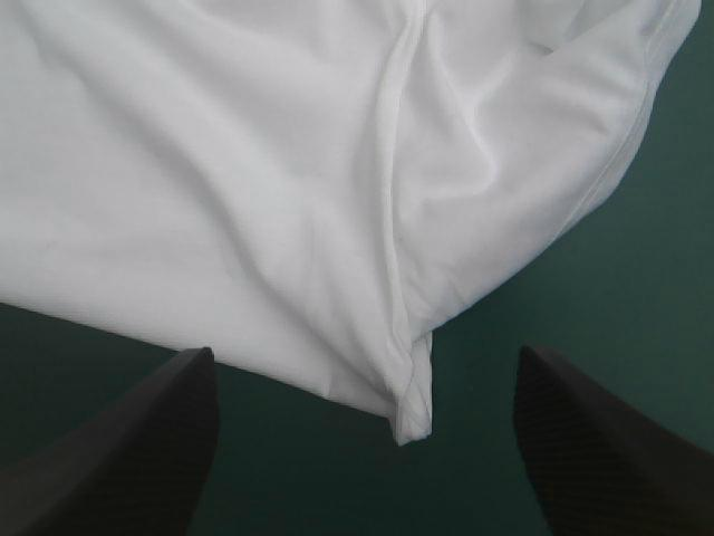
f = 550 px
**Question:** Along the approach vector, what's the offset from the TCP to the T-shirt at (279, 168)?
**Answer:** About 6.4in, forward only.

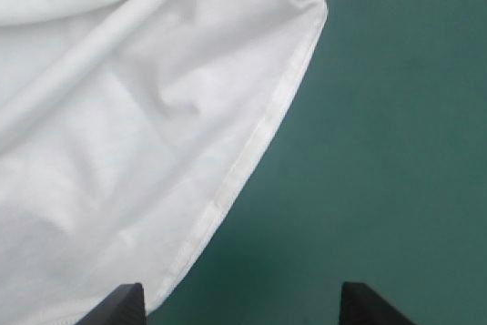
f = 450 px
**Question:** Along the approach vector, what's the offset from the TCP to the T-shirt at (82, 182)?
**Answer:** About 4.6in, forward only.

